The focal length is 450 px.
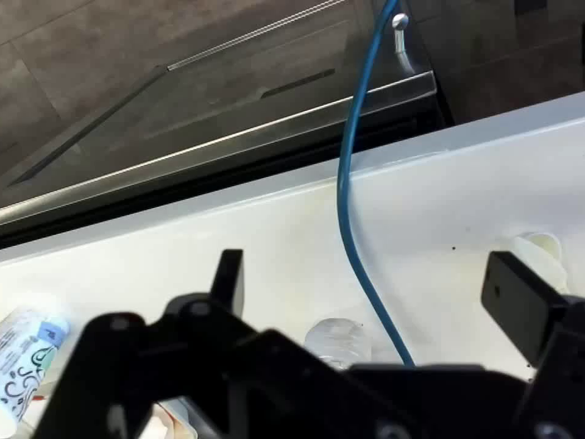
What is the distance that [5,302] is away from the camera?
487mm

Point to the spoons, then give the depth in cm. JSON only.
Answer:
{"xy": [541, 260], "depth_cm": 34.2}

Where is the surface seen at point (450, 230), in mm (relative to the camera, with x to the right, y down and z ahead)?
(122, 9, 349)

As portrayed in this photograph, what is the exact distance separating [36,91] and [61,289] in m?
1.28

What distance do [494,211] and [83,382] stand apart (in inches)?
12.34

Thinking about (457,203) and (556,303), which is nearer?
(556,303)

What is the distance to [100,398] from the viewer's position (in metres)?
0.08

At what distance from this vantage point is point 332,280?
39.7 cm

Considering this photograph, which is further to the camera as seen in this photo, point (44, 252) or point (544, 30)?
point (544, 30)

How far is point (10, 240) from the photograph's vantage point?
493mm

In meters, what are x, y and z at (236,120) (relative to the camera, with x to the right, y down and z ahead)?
(-0.057, -0.100, 0.450)

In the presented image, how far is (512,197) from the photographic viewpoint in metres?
0.33

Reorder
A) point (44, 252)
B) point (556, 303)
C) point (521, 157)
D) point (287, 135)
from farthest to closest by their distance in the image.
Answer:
point (44, 252)
point (287, 135)
point (521, 157)
point (556, 303)

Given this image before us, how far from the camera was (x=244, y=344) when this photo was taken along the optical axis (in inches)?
3.67

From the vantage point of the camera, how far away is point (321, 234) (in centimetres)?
36.9

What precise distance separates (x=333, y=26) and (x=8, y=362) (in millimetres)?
1080

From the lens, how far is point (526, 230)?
33.9cm

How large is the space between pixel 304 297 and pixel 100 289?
0.688 feet
